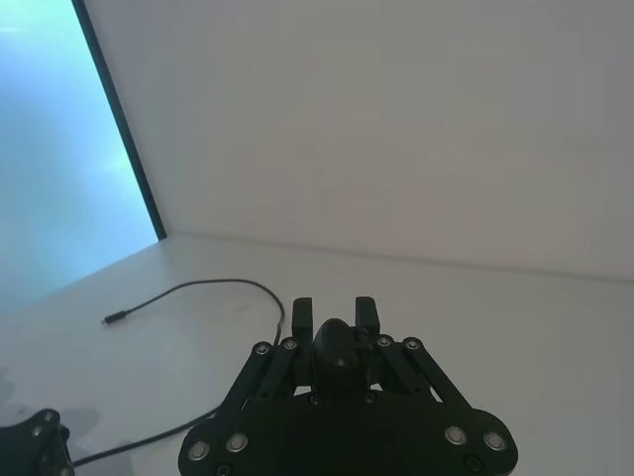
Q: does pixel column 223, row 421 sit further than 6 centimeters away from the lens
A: yes
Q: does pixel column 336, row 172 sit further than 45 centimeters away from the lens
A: yes
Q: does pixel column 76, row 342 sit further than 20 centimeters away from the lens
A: yes
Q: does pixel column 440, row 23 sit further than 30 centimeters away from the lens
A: yes
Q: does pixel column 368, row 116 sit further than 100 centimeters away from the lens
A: no
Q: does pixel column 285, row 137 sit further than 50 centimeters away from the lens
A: yes
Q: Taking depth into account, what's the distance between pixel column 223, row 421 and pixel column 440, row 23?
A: approx. 50.1 centimeters
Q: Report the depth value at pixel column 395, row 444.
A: approx. 9.9 centimeters
